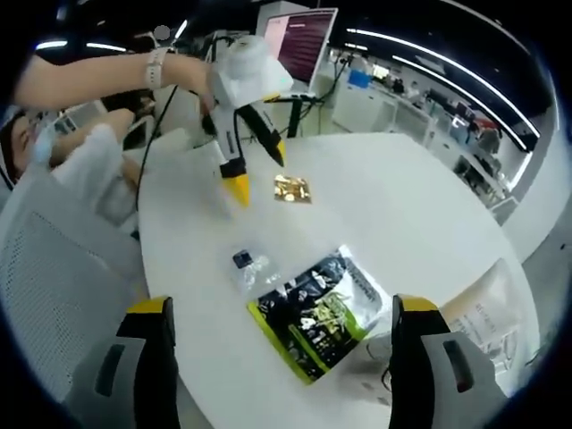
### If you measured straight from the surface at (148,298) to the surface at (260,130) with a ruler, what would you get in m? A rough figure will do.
0.27 metres

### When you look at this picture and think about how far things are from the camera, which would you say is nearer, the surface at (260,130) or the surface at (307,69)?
the surface at (260,130)

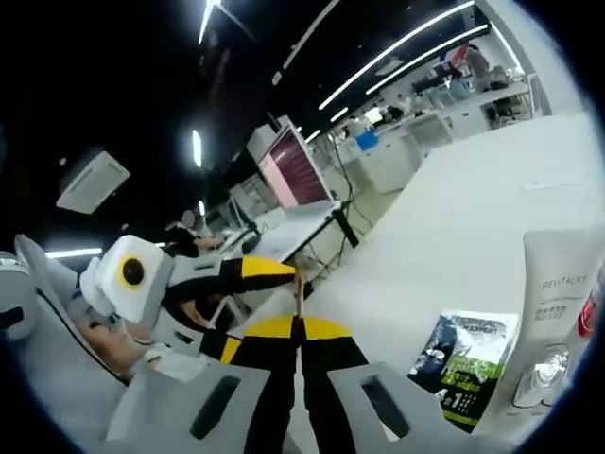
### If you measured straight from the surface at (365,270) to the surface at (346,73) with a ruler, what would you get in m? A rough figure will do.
4.78 metres

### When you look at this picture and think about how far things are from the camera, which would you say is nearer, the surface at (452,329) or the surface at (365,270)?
the surface at (452,329)

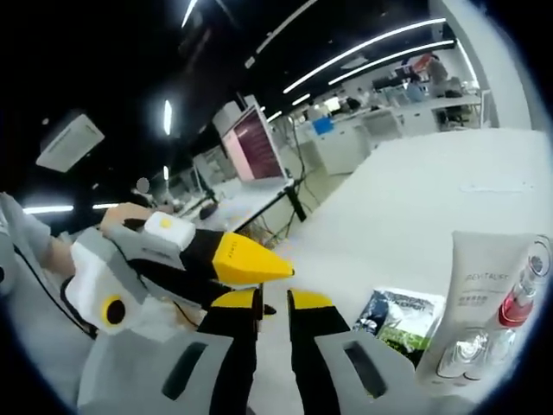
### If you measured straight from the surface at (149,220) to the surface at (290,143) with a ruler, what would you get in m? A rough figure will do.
3.54 metres

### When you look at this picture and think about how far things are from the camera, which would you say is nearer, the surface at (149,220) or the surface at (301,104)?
the surface at (149,220)

